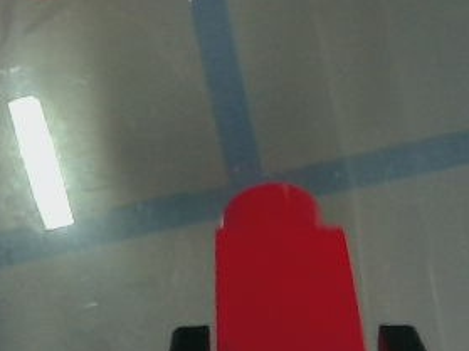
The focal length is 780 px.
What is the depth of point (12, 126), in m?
0.211
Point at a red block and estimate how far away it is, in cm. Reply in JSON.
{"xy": [289, 330], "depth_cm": 16.2}
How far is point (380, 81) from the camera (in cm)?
21.8
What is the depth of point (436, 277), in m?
0.227
